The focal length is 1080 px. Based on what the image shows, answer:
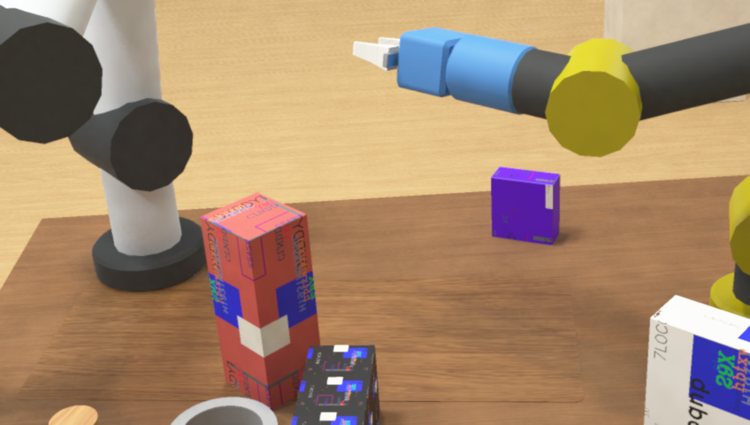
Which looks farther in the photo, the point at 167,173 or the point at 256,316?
the point at 167,173

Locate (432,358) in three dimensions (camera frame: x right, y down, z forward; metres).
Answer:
(0.059, 0.149, 1.106)

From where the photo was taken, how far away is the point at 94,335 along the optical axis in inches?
46.75

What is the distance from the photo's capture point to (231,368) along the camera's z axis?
3.520 ft

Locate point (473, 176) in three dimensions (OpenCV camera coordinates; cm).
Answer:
(28.2, -10.3, 308.5)

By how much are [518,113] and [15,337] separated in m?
0.611

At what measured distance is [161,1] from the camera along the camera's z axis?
16.377ft

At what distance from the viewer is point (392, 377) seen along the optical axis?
42.55 inches

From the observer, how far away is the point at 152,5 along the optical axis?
46.39 inches

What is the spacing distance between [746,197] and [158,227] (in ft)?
2.141

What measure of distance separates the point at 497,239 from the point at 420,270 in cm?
11.7

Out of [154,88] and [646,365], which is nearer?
[646,365]

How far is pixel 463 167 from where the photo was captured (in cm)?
314.3

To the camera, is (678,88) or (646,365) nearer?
(678,88)

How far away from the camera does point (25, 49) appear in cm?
88.5

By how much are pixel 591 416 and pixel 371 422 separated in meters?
0.212

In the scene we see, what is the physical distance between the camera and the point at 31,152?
3460 mm

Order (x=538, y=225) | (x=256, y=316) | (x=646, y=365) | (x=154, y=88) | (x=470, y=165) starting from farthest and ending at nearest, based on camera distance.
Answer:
(x=470, y=165), (x=538, y=225), (x=154, y=88), (x=646, y=365), (x=256, y=316)

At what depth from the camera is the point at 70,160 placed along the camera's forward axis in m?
3.381

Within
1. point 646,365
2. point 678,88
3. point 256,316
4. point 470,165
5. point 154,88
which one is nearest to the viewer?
point 678,88

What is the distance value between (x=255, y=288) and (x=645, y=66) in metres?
0.397

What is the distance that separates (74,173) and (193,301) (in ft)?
7.166

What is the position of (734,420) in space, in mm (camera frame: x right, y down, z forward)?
(272, 157, 816)
